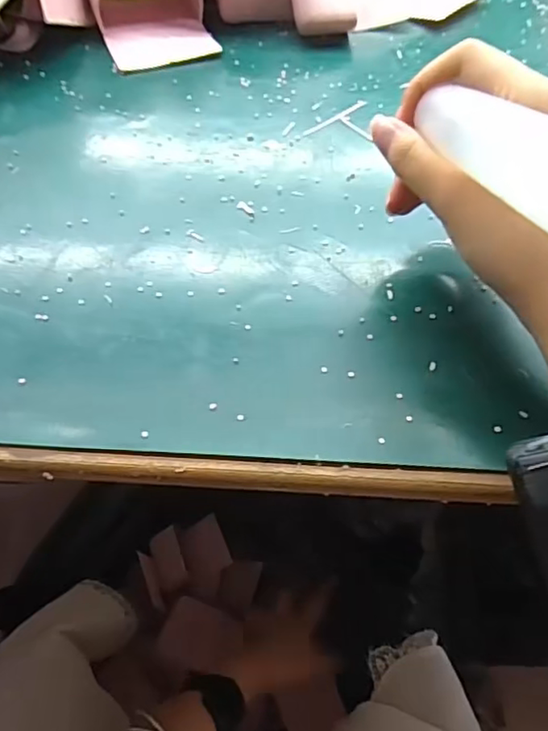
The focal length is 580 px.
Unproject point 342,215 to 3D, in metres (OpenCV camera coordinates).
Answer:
(0.037, -0.079, 0.313)

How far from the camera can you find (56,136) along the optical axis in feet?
1.14

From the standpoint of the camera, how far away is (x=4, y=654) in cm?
44.6

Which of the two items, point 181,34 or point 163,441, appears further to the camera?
point 181,34

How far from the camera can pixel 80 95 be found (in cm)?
37.1

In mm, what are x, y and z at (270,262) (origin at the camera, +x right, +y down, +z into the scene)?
(-2, -51, 291)

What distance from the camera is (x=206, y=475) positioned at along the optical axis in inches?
8.81

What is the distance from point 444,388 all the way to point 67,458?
15.7 cm

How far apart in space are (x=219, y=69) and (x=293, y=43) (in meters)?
0.06

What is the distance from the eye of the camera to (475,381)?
0.818 ft

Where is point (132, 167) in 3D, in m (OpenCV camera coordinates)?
(-0.078, -0.109, 0.332)

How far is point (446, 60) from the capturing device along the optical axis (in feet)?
0.78

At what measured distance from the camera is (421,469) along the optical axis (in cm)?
22.5

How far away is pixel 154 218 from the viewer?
0.31 metres

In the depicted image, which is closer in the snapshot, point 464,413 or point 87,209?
point 464,413

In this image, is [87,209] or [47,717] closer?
[87,209]

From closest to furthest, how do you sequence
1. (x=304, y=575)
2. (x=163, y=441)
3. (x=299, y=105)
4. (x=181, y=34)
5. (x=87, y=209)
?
(x=163, y=441) → (x=87, y=209) → (x=299, y=105) → (x=181, y=34) → (x=304, y=575)

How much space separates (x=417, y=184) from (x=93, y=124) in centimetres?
21.4

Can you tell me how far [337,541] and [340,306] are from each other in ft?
1.34

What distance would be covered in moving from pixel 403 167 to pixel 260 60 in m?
0.21

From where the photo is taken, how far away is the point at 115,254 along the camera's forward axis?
29.1 centimetres

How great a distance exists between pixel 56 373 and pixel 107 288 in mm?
50

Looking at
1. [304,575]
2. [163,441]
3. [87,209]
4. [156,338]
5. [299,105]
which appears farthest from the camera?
[304,575]
